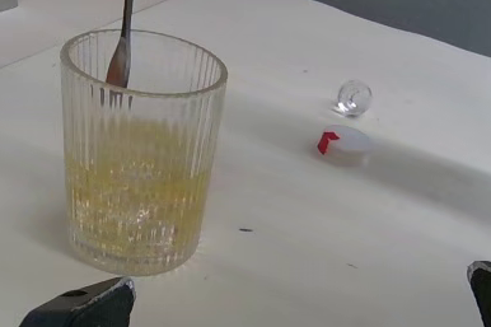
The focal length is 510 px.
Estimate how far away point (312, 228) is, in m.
0.30
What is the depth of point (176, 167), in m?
0.22
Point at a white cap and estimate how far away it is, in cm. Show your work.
Position in the image: (346, 145)
Edges: (321, 138), (368, 153)
Size in pixels = √((368 - 321)² + (153 - 138)²) = 49 px
True size ≈ 3.8 cm
Distance from the camera = focal length × true size / size in pixels = 510 × 3.8 / 49 = 39.6 cm
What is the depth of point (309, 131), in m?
0.40
